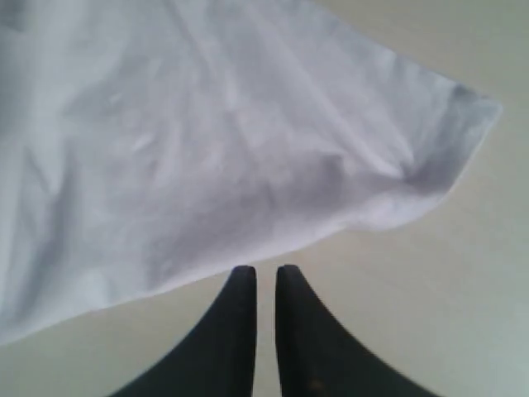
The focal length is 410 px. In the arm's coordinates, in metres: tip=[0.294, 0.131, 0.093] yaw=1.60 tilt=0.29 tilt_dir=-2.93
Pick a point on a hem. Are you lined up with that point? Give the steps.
Hem: pixel (249, 249)
Where the gripper would land: (272, 228)
Error right in the picture ≈ -0.012 m
Error up in the picture ≈ -0.012 m
Picture right, in the arm's axes = (cos(yaw), sin(yaw)) = (cos(1.60), sin(1.60)) = (-0.029, 1.000)
Picture up, in the arm's axes = (-sin(yaw), cos(yaw)) = (-1.000, -0.029)
Move = error right × picture right + error up × picture up = -0.012 × (-0.029, 1.000) + (-0.012) × (-1.000, -0.029) = (0.012, -0.012) m
Target = tip + move = (0.294, 0.131) + (0.012, -0.012) = (0.306, 0.119) m
Distance to move = √(0.012² + (-0.012)²) = 0.017 m
Lined up (within 0.02 m)? 0.017 < 0.02, so yes
